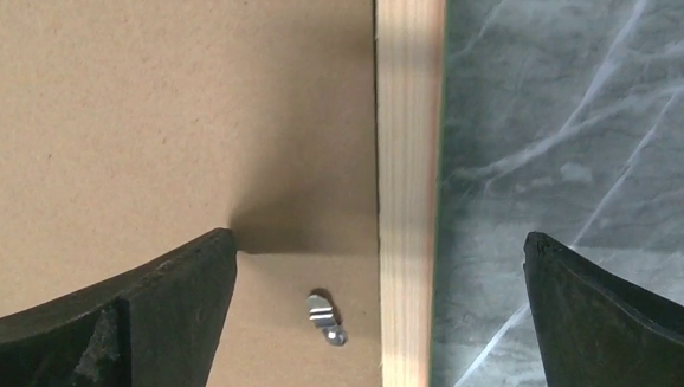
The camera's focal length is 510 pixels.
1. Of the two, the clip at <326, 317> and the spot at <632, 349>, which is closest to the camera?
the spot at <632, 349>
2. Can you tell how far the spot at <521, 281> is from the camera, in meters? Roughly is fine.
around 0.16 meters
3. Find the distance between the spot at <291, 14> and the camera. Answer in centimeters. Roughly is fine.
around 12 centimeters
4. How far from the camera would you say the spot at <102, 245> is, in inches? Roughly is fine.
around 7 inches
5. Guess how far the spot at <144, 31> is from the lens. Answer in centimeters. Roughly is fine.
around 13 centimeters
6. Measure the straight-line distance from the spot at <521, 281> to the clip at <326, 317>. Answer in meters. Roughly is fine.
around 0.06 meters
